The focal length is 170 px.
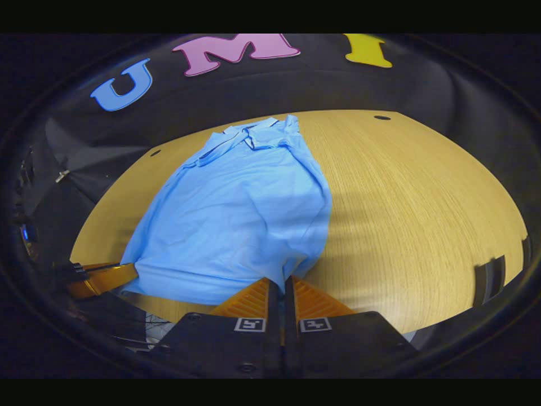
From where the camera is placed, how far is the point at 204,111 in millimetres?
567

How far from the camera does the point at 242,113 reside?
59.8 cm

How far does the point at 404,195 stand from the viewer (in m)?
0.180

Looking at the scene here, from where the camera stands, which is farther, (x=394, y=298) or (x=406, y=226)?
(x=406, y=226)

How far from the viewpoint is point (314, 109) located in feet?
1.853

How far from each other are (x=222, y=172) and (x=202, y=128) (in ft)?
1.683

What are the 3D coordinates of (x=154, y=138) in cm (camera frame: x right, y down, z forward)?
(-62.2, -40.8, 66.0)

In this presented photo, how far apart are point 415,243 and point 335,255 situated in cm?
10.2

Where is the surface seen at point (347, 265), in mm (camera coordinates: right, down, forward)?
(75, 69, 144)

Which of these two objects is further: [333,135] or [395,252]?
[333,135]

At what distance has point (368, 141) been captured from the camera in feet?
0.988

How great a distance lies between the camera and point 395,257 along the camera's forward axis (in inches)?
5.15

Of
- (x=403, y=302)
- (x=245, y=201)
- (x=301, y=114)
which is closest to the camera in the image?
(x=403, y=302)

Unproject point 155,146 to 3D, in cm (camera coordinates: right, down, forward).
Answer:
(-64.2, -37.4, 71.2)

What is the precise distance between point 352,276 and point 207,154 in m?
0.410

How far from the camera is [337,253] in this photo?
0.517ft

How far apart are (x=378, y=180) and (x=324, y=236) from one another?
0.450ft

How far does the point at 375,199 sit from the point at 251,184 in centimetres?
18.9

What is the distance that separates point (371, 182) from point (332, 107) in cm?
53.3

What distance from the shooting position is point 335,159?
0.896ft

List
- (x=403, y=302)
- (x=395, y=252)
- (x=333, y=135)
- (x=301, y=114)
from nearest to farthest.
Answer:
(x=403, y=302), (x=395, y=252), (x=333, y=135), (x=301, y=114)

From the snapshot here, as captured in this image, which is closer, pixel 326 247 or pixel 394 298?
pixel 394 298

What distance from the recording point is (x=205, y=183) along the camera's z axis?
12.33 inches
